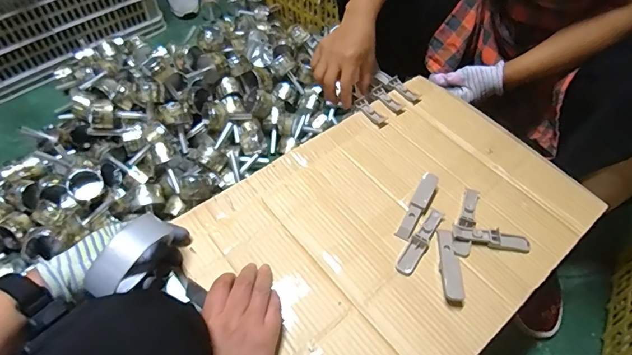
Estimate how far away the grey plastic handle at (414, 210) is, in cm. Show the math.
Endpoints: (433, 173), (402, 239)
Actual span ≈ 9.5 cm
Apparent span = √((433 − 402)² + (239 − 173)²) = 73 px
Focal length ≈ 390 px
Distance from the camera = focal length × actual span / apparent span = 390 × 9.5 / 73 = 50.8 cm
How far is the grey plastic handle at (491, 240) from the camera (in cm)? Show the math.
Endpoints: (452, 231), (530, 245)
Actual span ≈ 10.0 cm
Apparent span = √((530 − 452)² + (245 − 231)²) = 79 px
Distance from the camera = focal length × actual span / apparent span = 390 × 10.0 / 79 = 49.4 cm
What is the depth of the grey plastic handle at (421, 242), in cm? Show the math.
Endpoints: (437, 210), (401, 274)
Actual span ≈ 9.0 cm
Apparent span = √((437 − 401)² + (274 − 210)²) = 73 px
Distance from the camera = focal length × actual span / apparent span = 390 × 9.0 / 73 = 48.1 cm
